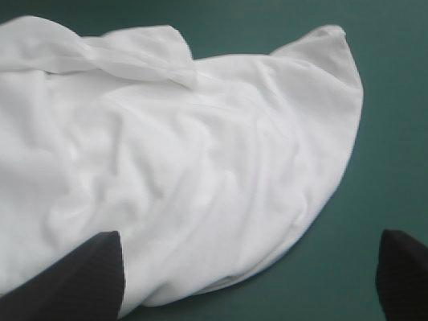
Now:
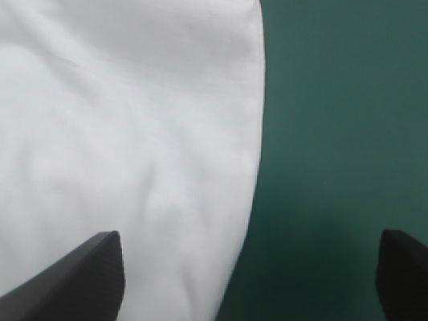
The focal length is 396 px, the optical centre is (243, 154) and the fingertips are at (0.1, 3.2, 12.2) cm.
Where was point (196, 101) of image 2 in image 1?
[323, 124]
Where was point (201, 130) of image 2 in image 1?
[323, 136]
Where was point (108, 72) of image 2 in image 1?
[285, 103]
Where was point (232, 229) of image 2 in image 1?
[331, 179]
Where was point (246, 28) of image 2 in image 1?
[355, 100]
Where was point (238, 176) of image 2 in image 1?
[338, 159]
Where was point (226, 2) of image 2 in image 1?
[348, 87]
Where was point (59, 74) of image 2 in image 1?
[264, 98]
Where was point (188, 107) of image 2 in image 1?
[318, 126]
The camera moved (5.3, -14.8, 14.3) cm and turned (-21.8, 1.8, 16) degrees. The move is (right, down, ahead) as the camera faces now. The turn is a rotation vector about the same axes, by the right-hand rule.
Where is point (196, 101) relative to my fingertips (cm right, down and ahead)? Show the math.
In image 1: (323, 124)
Lens distortion: small
Without the rotation = (323, 124) rotated by (21.8, -1.8, -16) degrees = (284, -60)
Parallax in y = -60 - 101 = -161 px
Pixels from centre = -60 - 154 = -214 px
Depth = (focal length * move down - pixels from centre * move ahead) / parallax = (396 * (-14.8) - (-214) * 14.3) / (-161) = (-5860.8 - (-3060.2)) / (-161) = -2800.6 / (-161) = 17.4 cm
Right of the camera = (x - centre x) * depth / focal length = (196 - 243) * 17.4 / 396 = -2.1 cm
Down from the camera = (y - centre y) * depth / focal length = (101 - 154) * 17.4 / 396 = -2.3 cm
Offset = (right, down, depth) - fingertips = (-2.1, -2.3, 17.4) - (0.1, 3.2, 12.2) = (-2.2, -5.5, 5.2) cm
If I closed now, would that point be between the fingertips? no
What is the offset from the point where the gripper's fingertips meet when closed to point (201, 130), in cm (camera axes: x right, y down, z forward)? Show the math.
In image 1: (323, 136)
Lens distortion: small
Without the rotation = (323, 136) rotated by (21.8, -1.8, -16) degrees = (287, -46)
Parallax in y = -46 - 130 = -176 px
Pixels from centre = -46 - 154 = -200 px
Depth = (focal length * move down - pixels from centre * move ahead) / parallax = (396 * (-14.8) - (-200) * 14.3) / (-176) = (-5860.8 - (-2860)) / (-176) = -3000.8 / (-176) = 17.1 cm
Right of the camera = (x - centre x) * depth / focal length = (201 - 243) * 17.1 / 396 = -1.8 cm
Down from the camera = (y - centre y) * depth / focal length = (130 - 154) * 17.1 / 396 = -1.0 cm
Offset = (right, down, depth) - fingertips = (-1.8, -1.0, 17.1) - (0.1, 3.2, 12.2) = (-1.9, -4.2, 4.9) cm
If I closed now, would that point be between the fingertips? no
